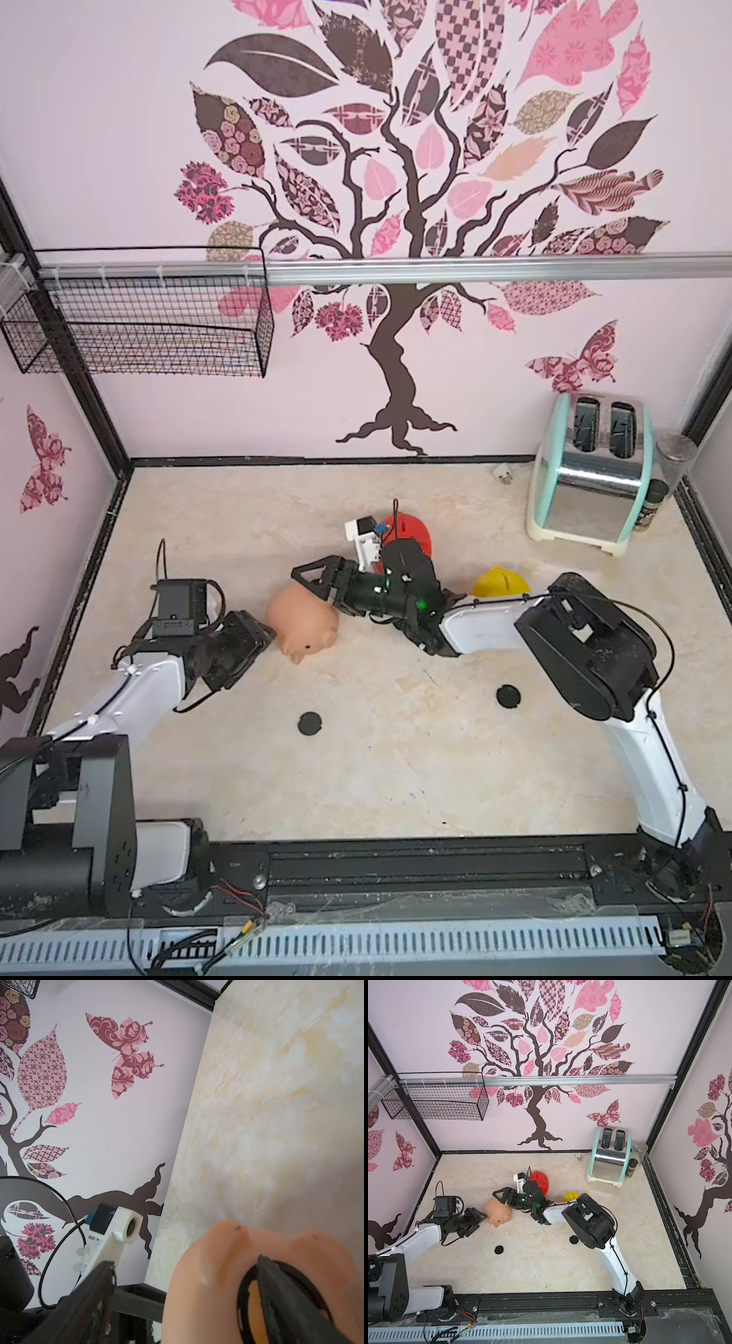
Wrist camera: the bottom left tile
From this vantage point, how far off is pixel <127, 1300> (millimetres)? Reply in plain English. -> Pixel <127, 1300> sits 164 mm from the camera.
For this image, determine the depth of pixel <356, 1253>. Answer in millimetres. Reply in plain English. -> Pixel <356, 1253> is at a depth of 123 mm.
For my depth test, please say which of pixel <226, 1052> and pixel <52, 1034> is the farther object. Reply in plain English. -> Comparing pixel <52, 1034> and pixel <226, 1052>, the more distant object is pixel <52, 1034>.
